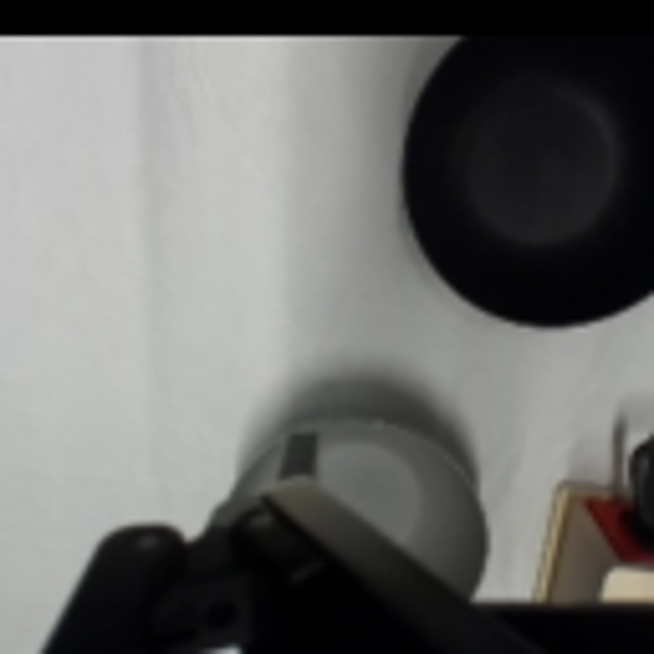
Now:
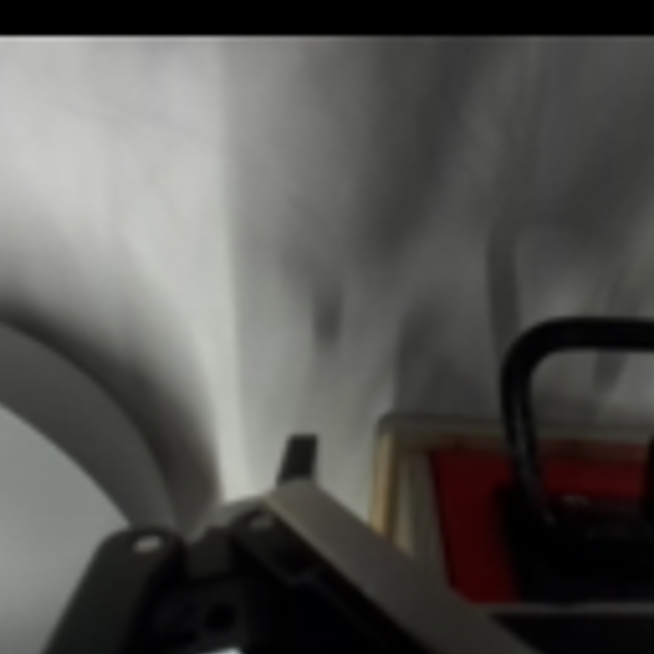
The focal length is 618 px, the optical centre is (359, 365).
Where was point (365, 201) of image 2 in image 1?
[564, 387]
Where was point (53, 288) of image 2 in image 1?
[420, 416]
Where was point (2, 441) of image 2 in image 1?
[375, 486]
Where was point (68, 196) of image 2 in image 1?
[438, 378]
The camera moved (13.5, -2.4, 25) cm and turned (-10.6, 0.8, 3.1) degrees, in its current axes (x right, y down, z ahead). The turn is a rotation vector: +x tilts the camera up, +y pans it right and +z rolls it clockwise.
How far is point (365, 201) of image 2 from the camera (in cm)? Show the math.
Same point in image 1: (564, 387)
Lens distortion: small
Without the rotation = (564, 387) rotated by (10.6, -0.8, -3.1) degrees = (555, 261)
Parallax in x = 555 - 365 = 190 px
Pixels from centre = 555 - 359 = 196 px
Depth = (focal length × move right - pixels from centre × move ahead) / parallax = (618 × 13.5 - 196 × 25) / 190 = (8343 - 4900) / 190 = 3443 / 190 = 18.1 cm
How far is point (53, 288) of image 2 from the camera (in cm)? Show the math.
Same point in image 1: (420, 416)
Lens distortion: small
Without the rotation = (420, 416) rotated by (10.6, -0.8, -3.1) degrees = (411, 298)
Parallax in x = 411 - 53 = 358 px
Pixels from centre = 411 - 359 = 52 px
Depth = (focal length × move right - pixels from centre × move ahead) / parallax = (618 × 13.5 - 52 × 25) / 358 = (8343 - 1300) / 358 = 7043 / 358 = 19.7 cm
